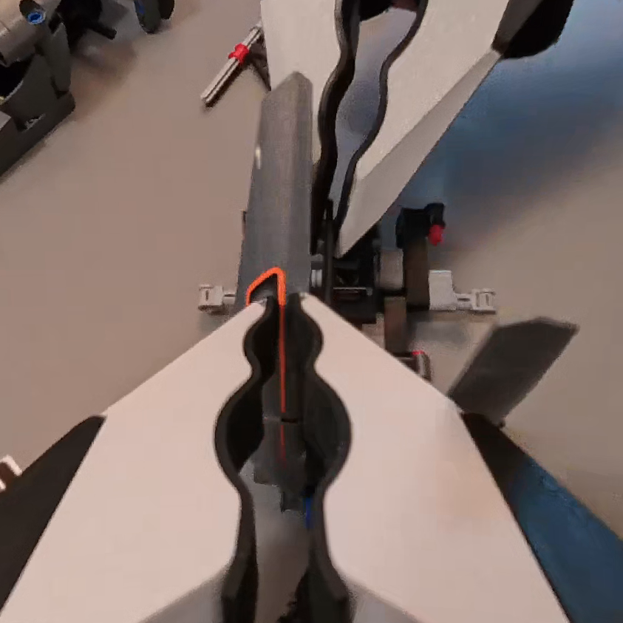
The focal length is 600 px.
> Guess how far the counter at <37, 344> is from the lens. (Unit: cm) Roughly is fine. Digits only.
20
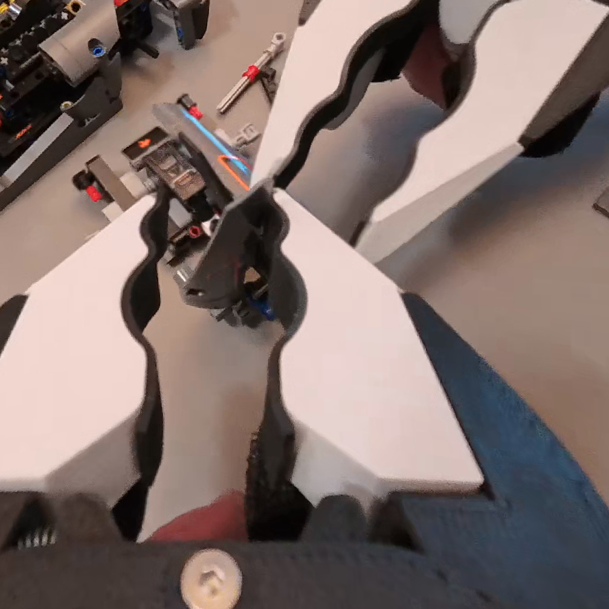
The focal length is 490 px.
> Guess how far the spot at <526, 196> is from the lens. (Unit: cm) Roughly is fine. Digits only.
26
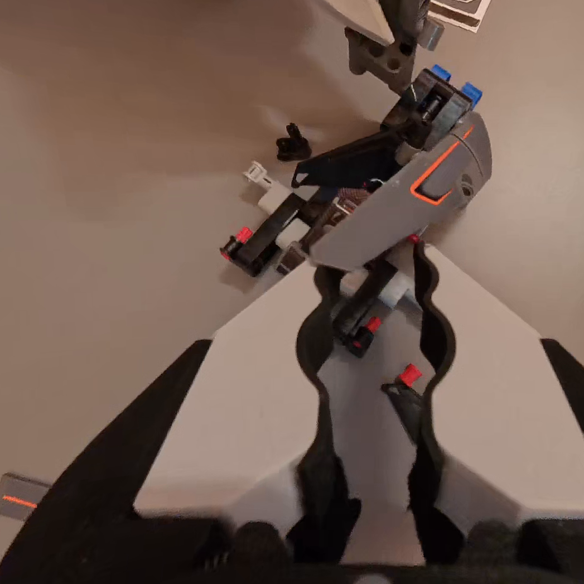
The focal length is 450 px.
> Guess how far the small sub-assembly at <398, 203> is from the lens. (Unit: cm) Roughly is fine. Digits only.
14
